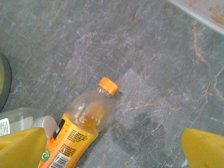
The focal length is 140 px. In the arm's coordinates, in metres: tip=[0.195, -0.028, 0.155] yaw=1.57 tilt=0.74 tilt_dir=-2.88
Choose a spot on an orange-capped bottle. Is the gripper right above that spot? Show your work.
Orange-capped bottle: pixel (84, 119)
Going straight down, the gripper lands at: (133, 124)
Offset right in the image ≈ -0.061 m
Offset up in the image ≈ 0.010 m
Image right, in the arm's axes = (cos(yaw), sin(yaw)) = (cos(1.57), sin(1.57)) = (0.001, 1.000)
Image up, in the arm's axes = (-sin(yaw), cos(yaw)) = (-1.000, 0.001)
Move = offset right × image right + offset up × image up = -0.061 × (0.001, 1.000) + 0.010 × (-1.000, 0.001) = (-0.010, -0.061) m
Target = tip + move = (0.195, -0.028) + (-0.010, -0.061) = (0.185, -0.089) m
Length of the move = √((-0.010)² + (-0.061)²) = 0.062 m
Lined up (within 0.02 m)? 0.062 ≥ 0.02, so no
